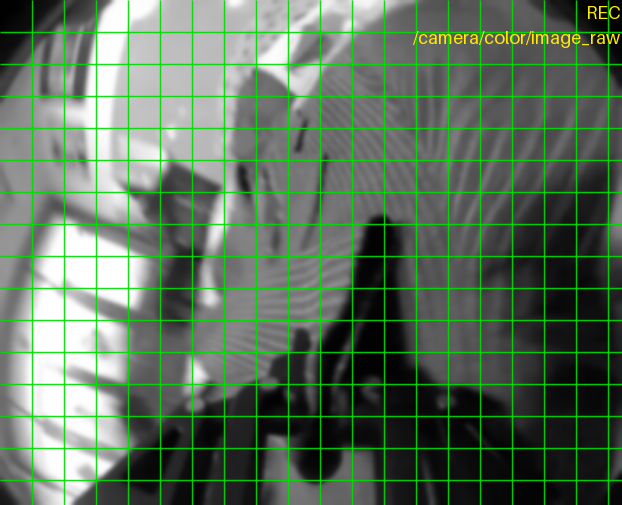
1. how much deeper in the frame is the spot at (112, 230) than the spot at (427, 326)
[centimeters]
About 193.7 cm.
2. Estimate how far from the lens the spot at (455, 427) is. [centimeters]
About 5.1 cm.
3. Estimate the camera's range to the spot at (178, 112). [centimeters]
About 103.7 cm.
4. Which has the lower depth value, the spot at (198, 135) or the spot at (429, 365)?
The spot at (429, 365).
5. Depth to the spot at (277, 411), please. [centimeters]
About 7.0 cm.
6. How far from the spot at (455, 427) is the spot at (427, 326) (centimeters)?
About 4.6 cm.
